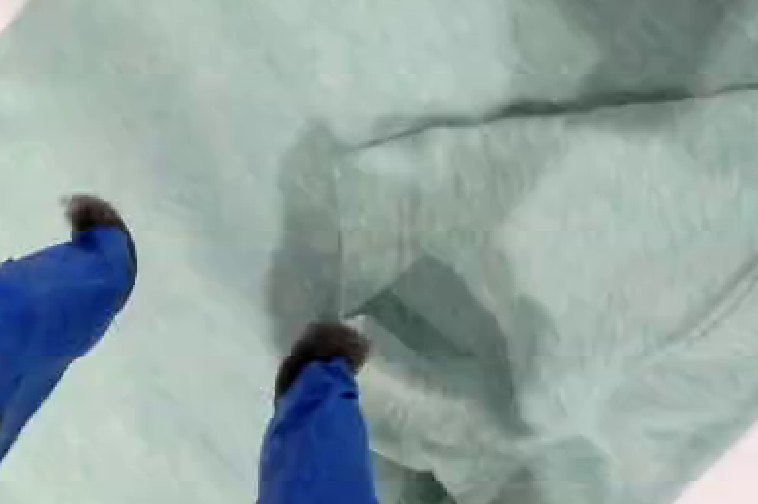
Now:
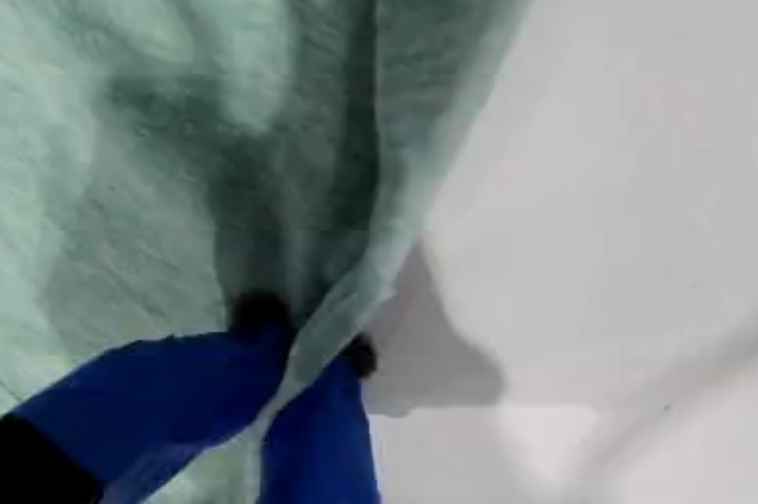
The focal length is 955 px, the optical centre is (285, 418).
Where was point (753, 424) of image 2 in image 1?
out of view
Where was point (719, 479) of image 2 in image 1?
out of view
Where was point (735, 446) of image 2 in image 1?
out of view
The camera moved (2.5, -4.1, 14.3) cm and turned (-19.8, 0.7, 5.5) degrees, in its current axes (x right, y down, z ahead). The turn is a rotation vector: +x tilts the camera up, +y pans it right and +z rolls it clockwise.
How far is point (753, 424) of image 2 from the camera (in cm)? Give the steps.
In image 1: out of view, so can't triangulate
Depth by eye ≈ 13.8 cm
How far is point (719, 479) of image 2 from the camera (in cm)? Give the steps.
In image 1: out of view, so can't triangulate
Depth by eye ≈ 14.5 cm
